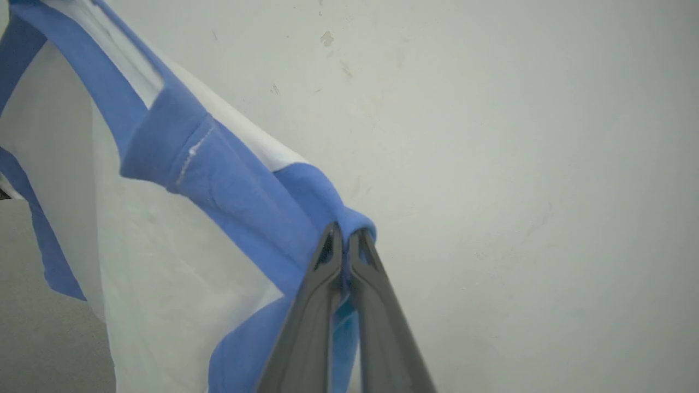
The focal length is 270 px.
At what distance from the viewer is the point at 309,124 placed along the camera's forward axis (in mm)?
376

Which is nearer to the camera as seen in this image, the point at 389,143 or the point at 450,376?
the point at 389,143

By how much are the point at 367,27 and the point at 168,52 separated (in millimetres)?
317

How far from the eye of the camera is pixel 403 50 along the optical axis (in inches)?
13.56

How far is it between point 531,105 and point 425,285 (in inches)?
10.89

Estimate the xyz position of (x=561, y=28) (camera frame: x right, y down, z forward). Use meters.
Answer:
(0.248, -0.194, 0.297)

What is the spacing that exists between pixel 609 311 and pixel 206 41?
25.67 inches

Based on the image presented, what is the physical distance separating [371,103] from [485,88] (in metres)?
0.142

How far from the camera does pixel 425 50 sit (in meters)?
0.338

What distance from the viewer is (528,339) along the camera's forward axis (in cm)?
36.9

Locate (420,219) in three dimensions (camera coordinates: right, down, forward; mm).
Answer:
(101, 31, 366)

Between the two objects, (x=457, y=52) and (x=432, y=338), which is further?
(x=432, y=338)

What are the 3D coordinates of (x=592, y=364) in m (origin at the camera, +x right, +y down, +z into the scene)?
(0.336, 0.230, 0.347)

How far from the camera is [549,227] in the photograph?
31.2 cm

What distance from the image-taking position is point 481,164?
319 mm

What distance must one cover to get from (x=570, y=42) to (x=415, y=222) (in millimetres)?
281

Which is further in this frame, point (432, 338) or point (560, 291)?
point (432, 338)

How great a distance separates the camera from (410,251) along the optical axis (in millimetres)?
388

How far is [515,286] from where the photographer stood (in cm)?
34.9

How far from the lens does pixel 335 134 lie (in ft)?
1.208

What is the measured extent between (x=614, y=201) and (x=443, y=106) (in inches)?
8.75
